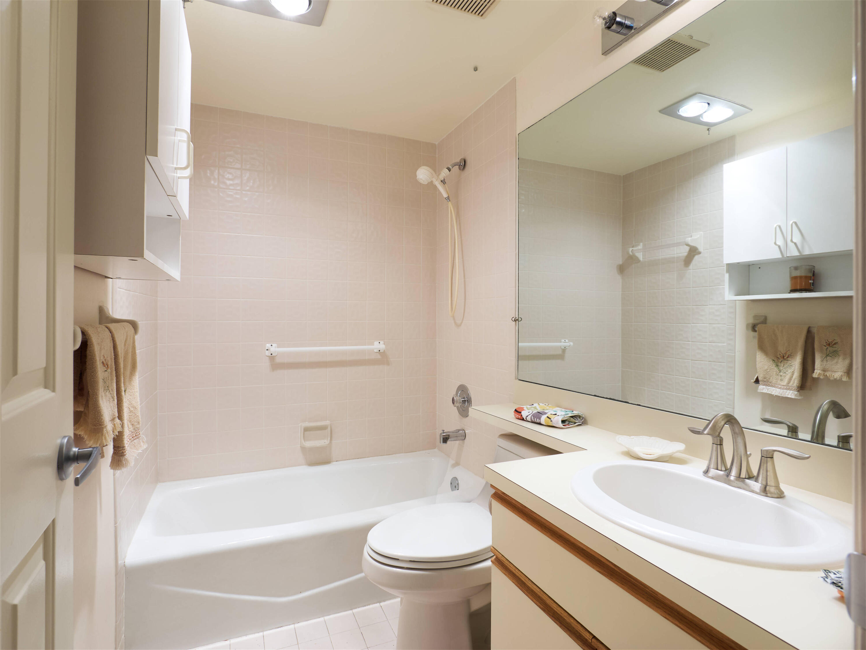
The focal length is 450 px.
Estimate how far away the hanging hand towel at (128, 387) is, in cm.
119.2
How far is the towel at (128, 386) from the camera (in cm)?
119.2
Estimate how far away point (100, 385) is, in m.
0.95
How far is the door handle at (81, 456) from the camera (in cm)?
63.8
